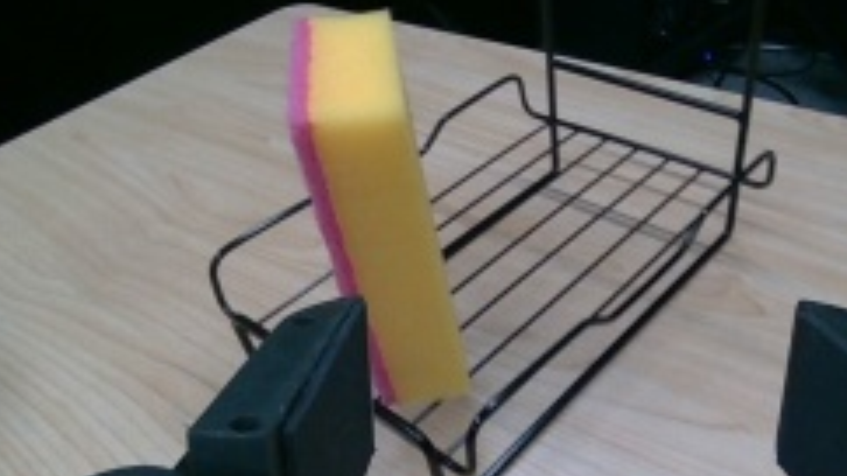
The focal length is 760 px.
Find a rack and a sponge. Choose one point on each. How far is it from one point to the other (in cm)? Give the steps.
Rack: pixel (617, 208), depth ≈ 39.2 cm
Sponge: pixel (379, 187), depth ≈ 19.8 cm
Offset in the image plane ≈ 9.1 cm
Depth offset = 39.2 - 19.8 = 19.4 cm
Distance = √(offset in the image plane² + depth offset²) = √(9.1² + 19.4²) = 21.4 cm
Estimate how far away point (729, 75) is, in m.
1.845
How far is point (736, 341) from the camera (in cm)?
31.4
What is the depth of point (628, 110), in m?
0.463
